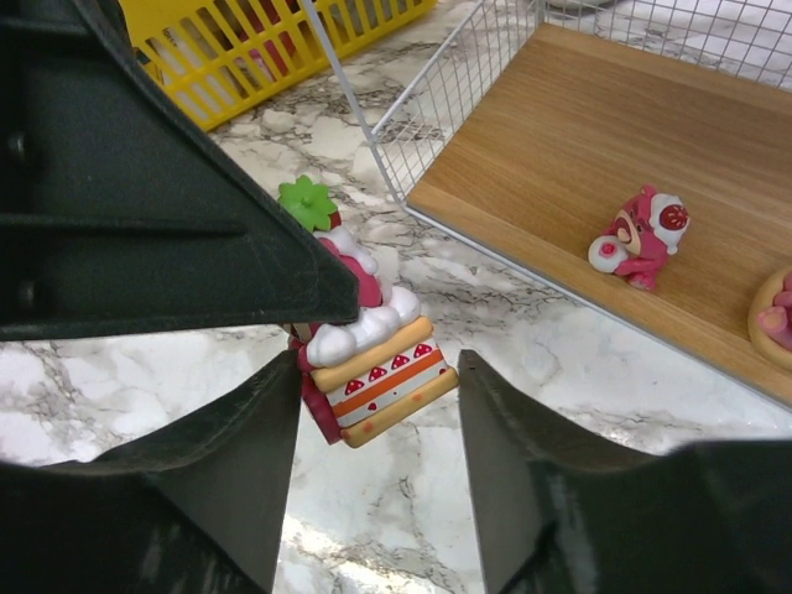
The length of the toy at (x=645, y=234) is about 5.4 cm.
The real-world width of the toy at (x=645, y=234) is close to 3.5 cm.
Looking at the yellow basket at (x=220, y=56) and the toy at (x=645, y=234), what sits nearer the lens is the toy.
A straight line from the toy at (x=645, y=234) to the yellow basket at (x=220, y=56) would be 34.9 cm long.
